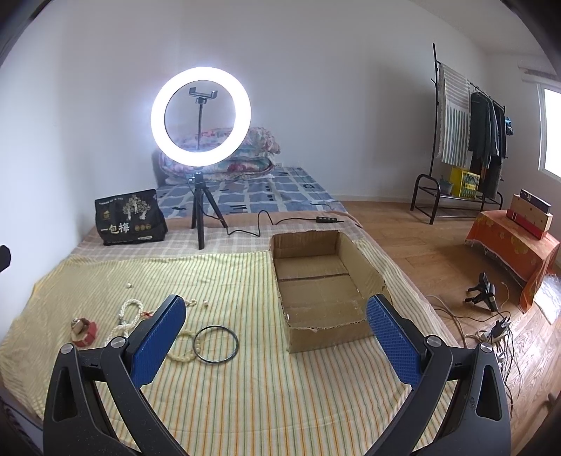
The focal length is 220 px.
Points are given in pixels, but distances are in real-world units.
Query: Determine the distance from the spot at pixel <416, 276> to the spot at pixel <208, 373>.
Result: About 41.4 inches, straight-line.
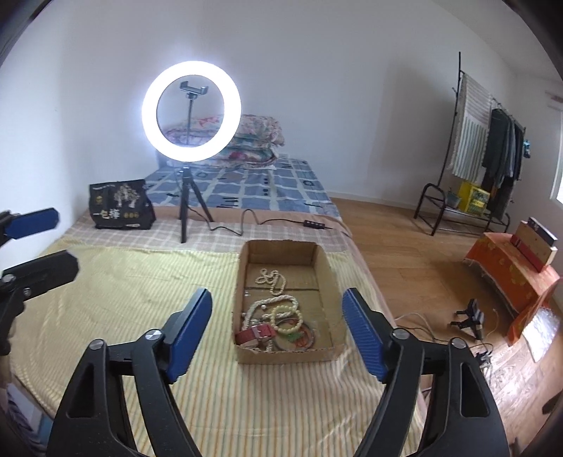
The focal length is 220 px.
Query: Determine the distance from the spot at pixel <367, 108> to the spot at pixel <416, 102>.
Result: About 20.7 inches, straight-line.
